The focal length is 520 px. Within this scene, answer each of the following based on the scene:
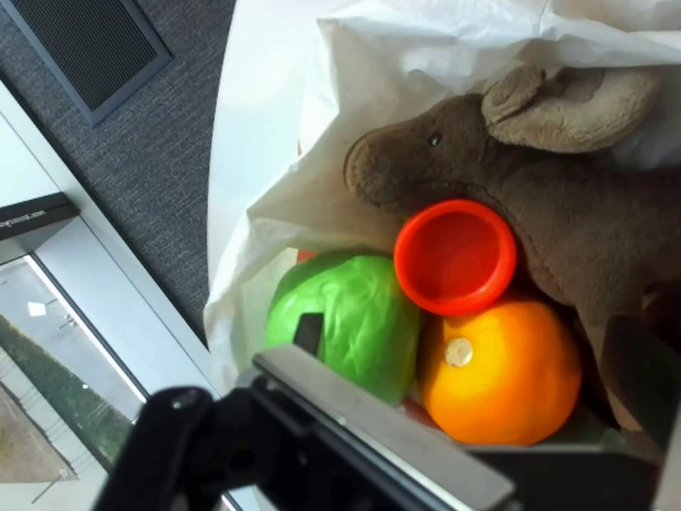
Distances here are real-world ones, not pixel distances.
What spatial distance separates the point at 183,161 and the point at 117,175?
0.159 meters

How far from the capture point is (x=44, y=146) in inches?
45.23

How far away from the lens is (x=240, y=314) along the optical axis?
24.4 centimetres

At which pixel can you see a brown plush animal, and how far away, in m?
(585, 213), 0.197 m

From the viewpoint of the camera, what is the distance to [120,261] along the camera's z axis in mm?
1196

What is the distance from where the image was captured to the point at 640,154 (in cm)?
21.1

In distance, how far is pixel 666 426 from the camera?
12.5 cm

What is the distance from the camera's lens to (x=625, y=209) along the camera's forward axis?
194 millimetres

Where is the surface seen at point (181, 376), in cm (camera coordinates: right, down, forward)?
(-37.9, 29.0, 126.6)

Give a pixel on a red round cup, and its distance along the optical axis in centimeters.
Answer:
(457, 257), 22.0 centimeters

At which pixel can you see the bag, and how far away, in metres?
[401,57], 0.203 metres

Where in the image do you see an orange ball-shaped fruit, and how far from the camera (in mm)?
[504,377], 215 mm

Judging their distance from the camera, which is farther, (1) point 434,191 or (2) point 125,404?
(2) point 125,404

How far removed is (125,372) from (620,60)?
1.321m

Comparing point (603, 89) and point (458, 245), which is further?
point (458, 245)

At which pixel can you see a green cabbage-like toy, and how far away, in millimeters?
(355, 309), 222 millimeters

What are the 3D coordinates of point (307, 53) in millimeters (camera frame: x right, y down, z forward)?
(-16, -100, 260)

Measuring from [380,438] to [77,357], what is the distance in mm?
1370

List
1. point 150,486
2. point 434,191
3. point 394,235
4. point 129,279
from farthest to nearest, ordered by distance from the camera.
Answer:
point 129,279, point 394,235, point 434,191, point 150,486

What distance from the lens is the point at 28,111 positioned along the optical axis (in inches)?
45.01

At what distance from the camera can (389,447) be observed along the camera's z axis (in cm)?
8.3

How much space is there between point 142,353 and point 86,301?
176 mm
